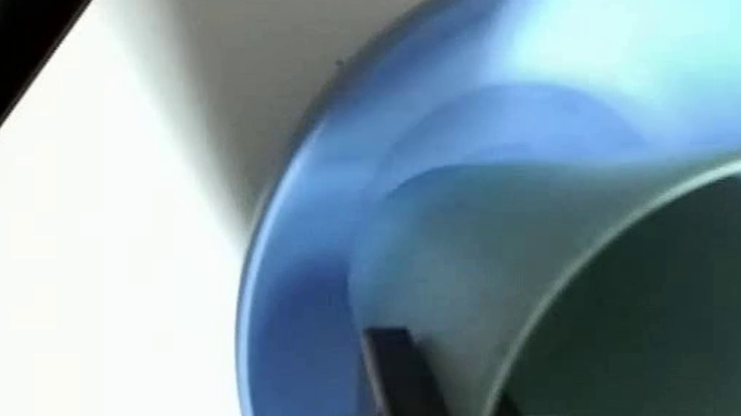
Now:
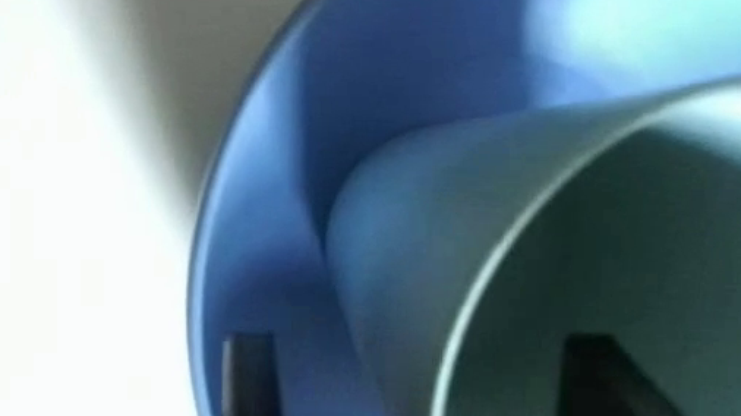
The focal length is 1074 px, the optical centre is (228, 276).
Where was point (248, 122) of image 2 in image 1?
[287, 193]
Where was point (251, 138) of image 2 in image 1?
[290, 203]
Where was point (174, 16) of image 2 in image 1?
[227, 61]
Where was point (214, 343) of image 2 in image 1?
[260, 366]
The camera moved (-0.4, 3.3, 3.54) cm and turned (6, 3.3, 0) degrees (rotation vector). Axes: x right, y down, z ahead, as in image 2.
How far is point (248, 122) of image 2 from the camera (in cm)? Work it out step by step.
Same point in image 1: (287, 193)
Lens distortion: small
With the camera's turn undone = (287, 193) rotated by (-6, -3.3, 0) degrees = (225, 306)
Parallax in y = 306 - 122 = 184 px
Pixels from centre = 306 - 276 = 30 px
Depth = (focal length × move down - pixels from centre × move ahead) / parallax = (1074 × 3.3 - 30 × 3.54) / 184 = (3544.2 - 106.2) / 184 = 3438 / 184 = 18.7 cm
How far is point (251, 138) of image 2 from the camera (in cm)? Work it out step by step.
Same point in image 1: (290, 203)
Lens distortion: small
With the camera's turn undone = (290, 203) rotated by (-6, -3.3, 0) degrees = (228, 316)
Parallax in y = 316 - 138 = 178 px
Pixels from centre = 316 - 276 = 40 px
Depth = (focal length × move down - pixels from centre × move ahead) / parallax = (1074 × 3.3 - 40 × 3.54) / 178 = (3544.2 - 141.6) / 178 = 3402.6 / 178 = 19.1 cm
